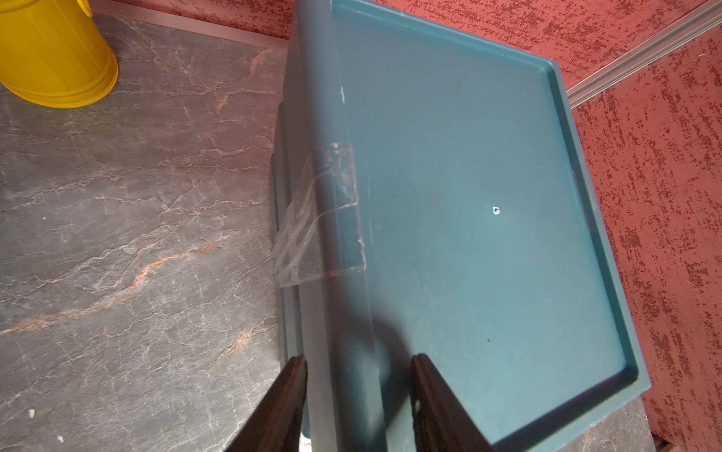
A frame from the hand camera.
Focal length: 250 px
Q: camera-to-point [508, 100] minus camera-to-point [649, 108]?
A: My estimate is -36.9 centimeters.
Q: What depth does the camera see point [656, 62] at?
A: Point [656, 62] sits about 50.8 centimeters away.
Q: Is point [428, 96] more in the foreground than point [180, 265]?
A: Yes
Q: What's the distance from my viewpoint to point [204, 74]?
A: Around 31.0 centimeters.
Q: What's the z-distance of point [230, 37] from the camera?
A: Close to 33.8 centimeters.
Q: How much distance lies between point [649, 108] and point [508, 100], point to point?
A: That's roughly 65.0 centimeters.
